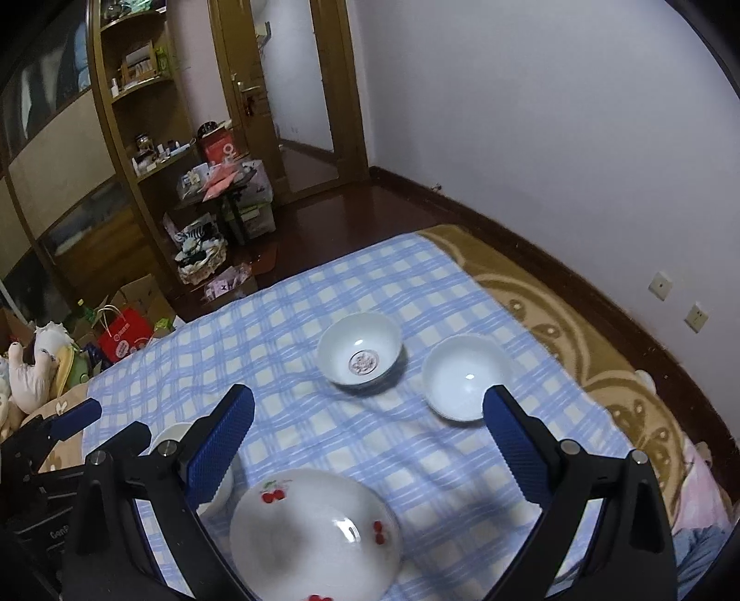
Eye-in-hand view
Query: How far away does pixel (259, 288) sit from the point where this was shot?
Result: 127.9 centimeters
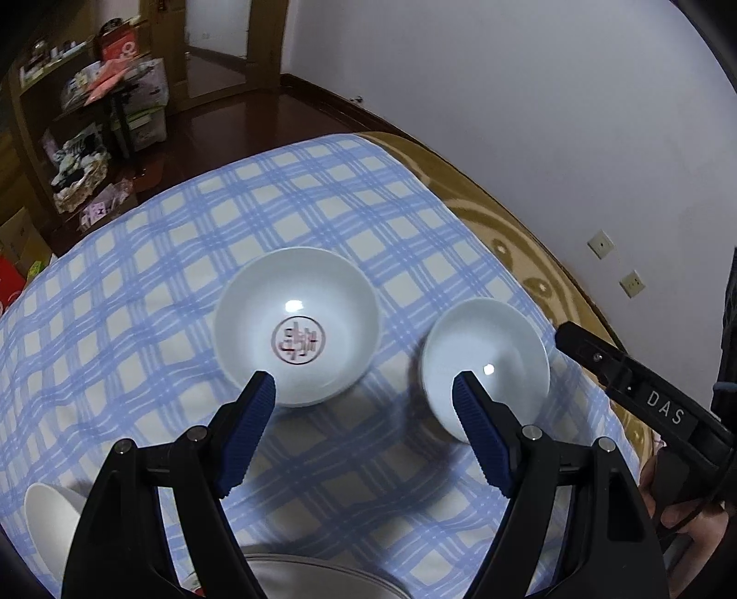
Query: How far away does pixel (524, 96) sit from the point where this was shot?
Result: 68.7 centimeters
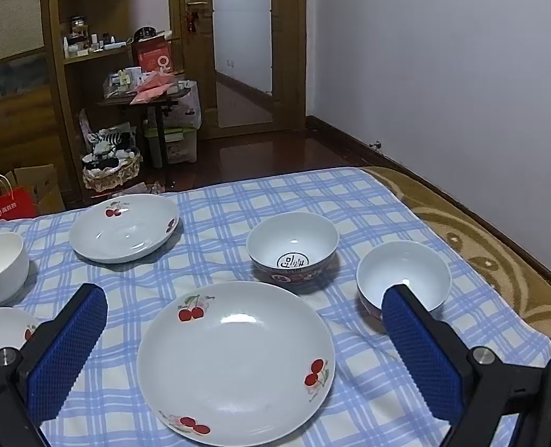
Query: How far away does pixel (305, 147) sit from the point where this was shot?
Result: 207.4 centimeters
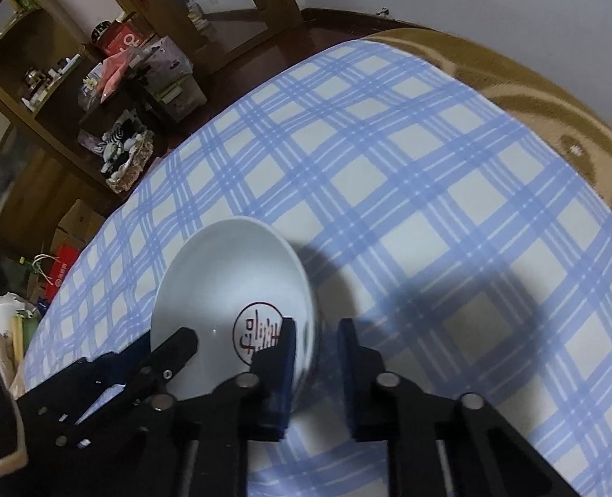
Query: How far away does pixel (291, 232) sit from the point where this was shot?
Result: 18.3 centimeters
